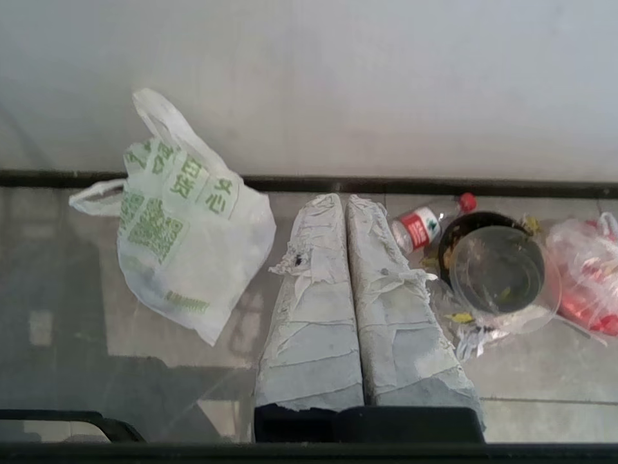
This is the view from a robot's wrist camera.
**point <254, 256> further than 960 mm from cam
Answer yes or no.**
No.

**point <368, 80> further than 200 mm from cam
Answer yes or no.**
Yes.

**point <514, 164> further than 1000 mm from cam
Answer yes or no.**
No.

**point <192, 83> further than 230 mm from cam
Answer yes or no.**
Yes.

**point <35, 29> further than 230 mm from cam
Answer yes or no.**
Yes.

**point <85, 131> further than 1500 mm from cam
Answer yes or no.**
No.

